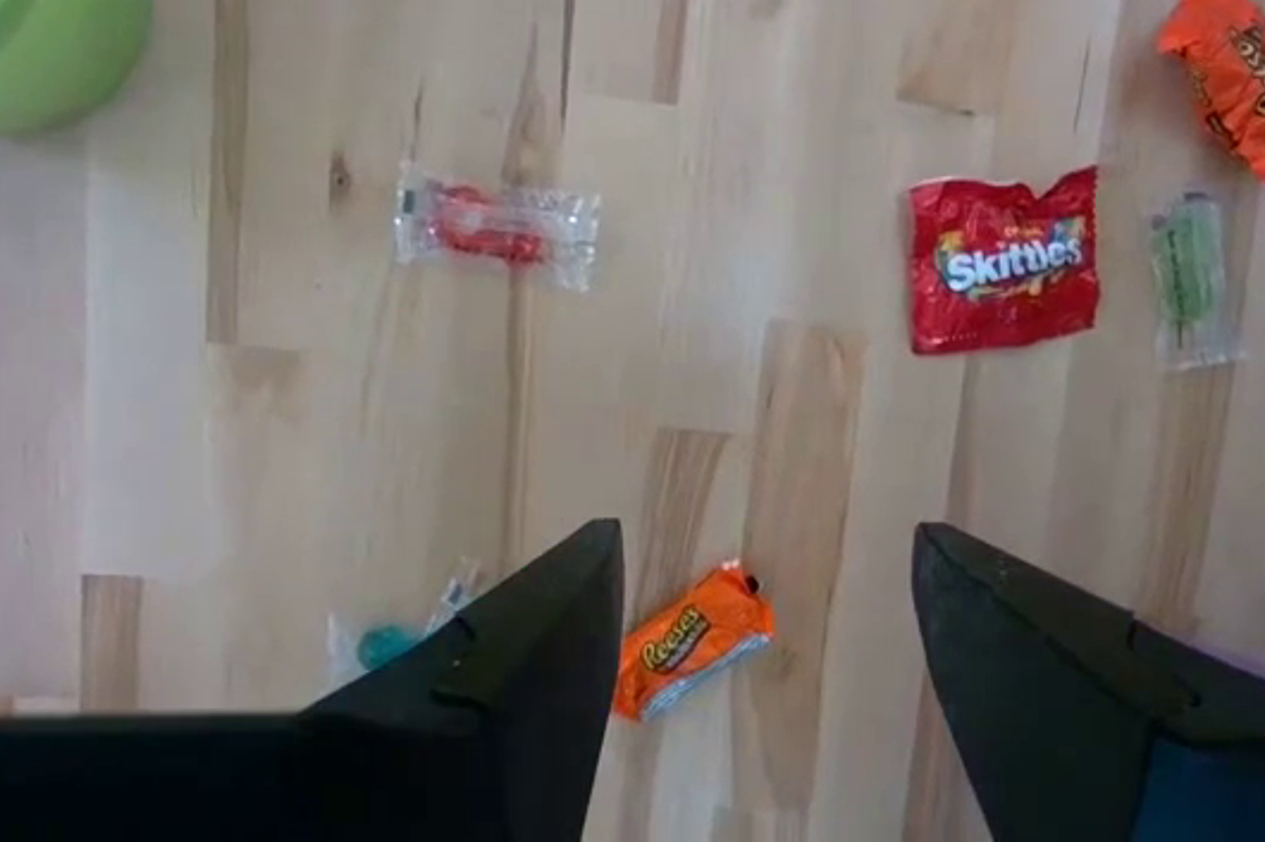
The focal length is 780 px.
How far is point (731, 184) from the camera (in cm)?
31.0
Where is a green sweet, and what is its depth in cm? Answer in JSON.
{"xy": [1189, 277], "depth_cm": 32.1}
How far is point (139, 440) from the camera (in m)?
0.300
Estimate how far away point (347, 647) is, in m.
0.317
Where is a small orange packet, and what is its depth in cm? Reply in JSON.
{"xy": [690, 640], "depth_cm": 31.5}
